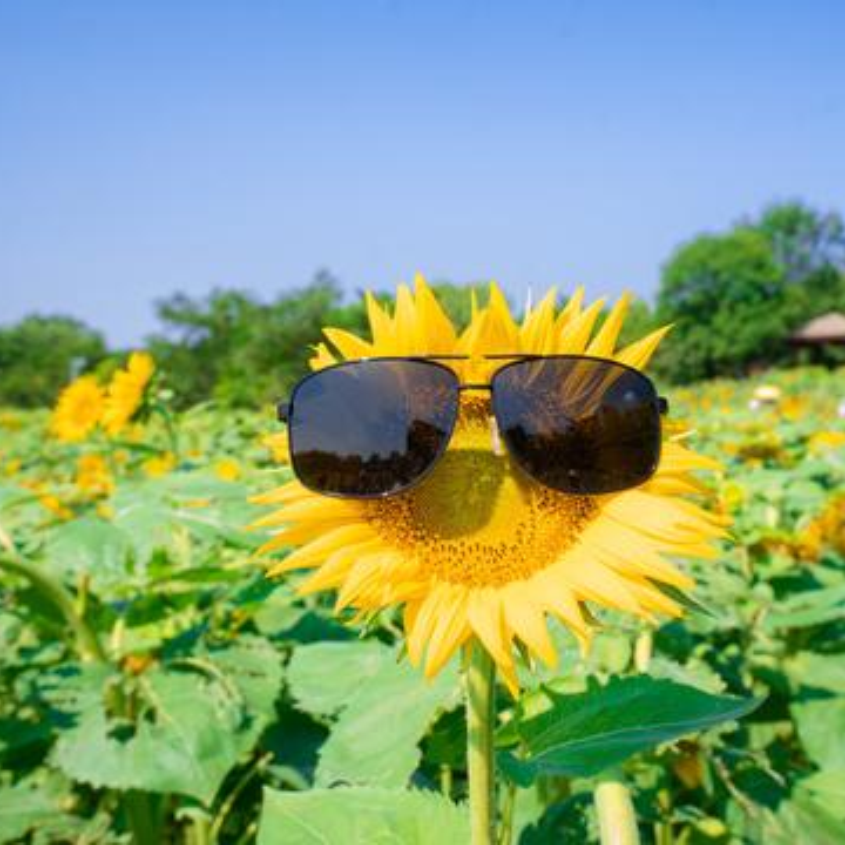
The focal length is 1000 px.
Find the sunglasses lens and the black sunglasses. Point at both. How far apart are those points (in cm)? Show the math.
Sunglasses lens: at (369, 426), depth ≈ 37.1 cm
Black sunglasses: at (426, 402), depth ≈ 37.4 cm
Difference across the image ≈ 2.3 cm
Depth difference = 37.4 − 37.1 = 0.3 cm
Straight-line distance = √(difference across the image² + depth difference²) = √(2.3² + 0.3²) = 2.3 cm
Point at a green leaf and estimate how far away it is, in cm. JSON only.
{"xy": [613, 726], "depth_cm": 36.4}
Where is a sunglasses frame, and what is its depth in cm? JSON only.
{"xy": [454, 418], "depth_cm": 37.5}
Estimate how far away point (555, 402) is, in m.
0.372
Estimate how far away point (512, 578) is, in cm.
37.1
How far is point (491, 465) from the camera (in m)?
0.394
